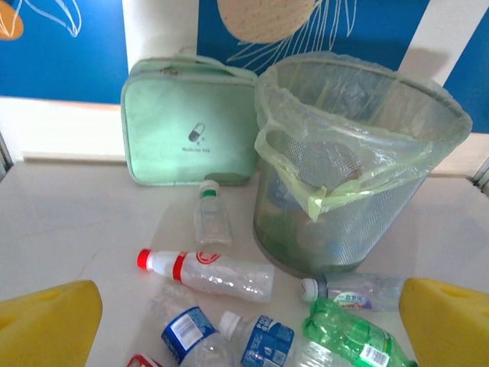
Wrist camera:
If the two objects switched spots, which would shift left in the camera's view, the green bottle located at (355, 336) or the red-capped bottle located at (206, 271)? The green bottle.
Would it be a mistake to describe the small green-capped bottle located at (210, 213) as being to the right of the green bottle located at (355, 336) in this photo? Yes.
